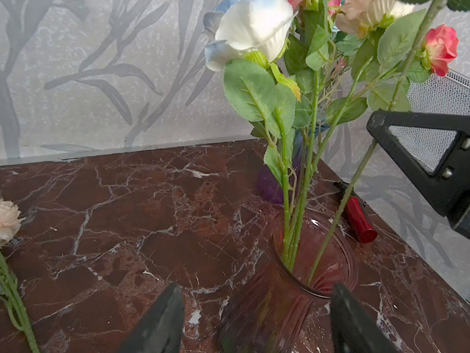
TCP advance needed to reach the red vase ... 5.0 inches.
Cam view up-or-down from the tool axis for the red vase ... Down.
